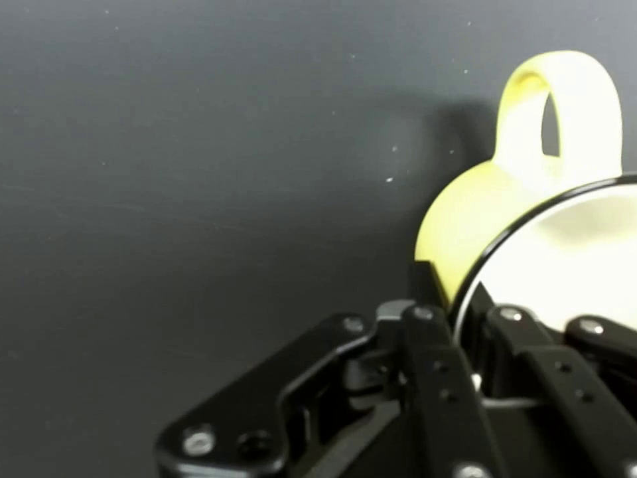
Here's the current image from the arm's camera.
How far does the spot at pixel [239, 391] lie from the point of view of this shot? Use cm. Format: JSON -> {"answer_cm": 9.8}
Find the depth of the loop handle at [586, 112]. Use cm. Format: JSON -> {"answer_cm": 13.2}
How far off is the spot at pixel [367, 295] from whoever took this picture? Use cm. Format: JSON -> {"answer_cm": 22.0}
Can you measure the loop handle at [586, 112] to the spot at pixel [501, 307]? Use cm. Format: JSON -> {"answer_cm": 6.0}
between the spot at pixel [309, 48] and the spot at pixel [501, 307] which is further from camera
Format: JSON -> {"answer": "spot at pixel [309, 48]"}
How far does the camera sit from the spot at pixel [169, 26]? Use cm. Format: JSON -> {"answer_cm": 18.8}
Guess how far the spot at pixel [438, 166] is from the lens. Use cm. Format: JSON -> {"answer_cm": 20.1}
